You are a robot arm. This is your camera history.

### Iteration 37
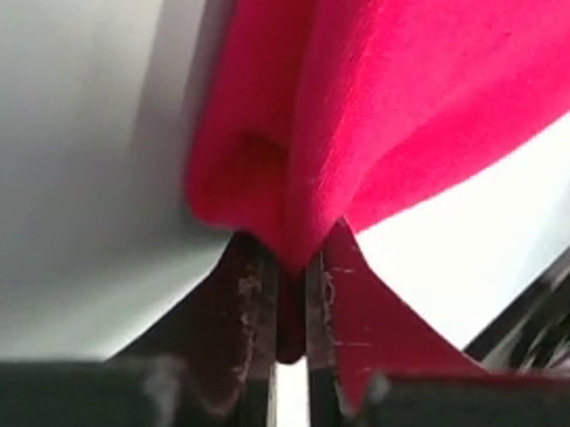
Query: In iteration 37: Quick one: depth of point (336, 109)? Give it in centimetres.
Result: It's about 11.7 cm away.

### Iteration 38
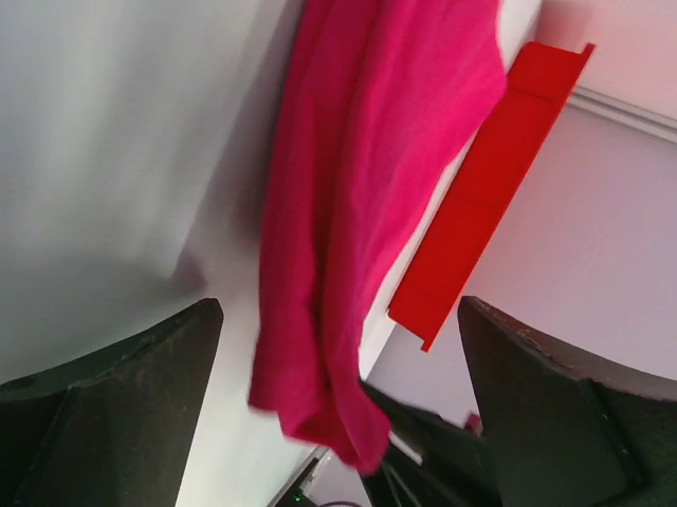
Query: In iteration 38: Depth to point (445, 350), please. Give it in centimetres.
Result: Around 86.6 cm.
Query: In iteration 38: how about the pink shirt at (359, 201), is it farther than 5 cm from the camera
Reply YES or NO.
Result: YES.
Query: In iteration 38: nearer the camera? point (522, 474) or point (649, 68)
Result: Point (522, 474) sits closer.
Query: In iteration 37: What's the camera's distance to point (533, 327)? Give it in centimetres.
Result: Point (533, 327) sits about 47.0 cm away.
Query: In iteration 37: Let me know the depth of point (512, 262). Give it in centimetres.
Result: Around 37.3 cm.
